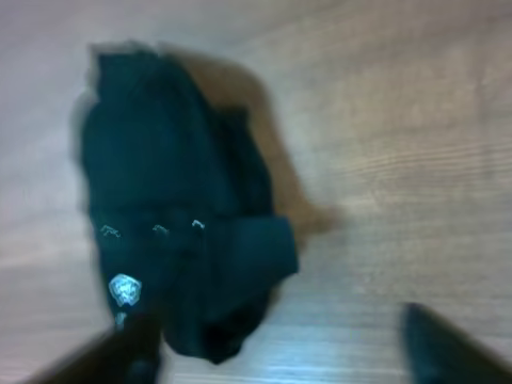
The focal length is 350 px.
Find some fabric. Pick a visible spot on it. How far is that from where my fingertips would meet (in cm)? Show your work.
Where the fingertips would meet: pixel (290, 318), depth: about 9.5 cm
Fabric: pixel (195, 243), depth: about 24.1 cm
Ahead = object depth - fingertip depth = 24.1 - 9.5 = 14.6 cm
Right of the fingertips: about -6.6 cm
Down from the fingertips: about 0.2 cm
Straight-line distance = sqrt(ahead^2 + right^2 + down^2) = sqrt(14.6^2 + (-6.6)^2 + 0.2^2) = 16.0 cm
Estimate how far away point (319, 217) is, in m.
0.267
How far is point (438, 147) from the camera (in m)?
0.231
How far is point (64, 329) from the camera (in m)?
0.396
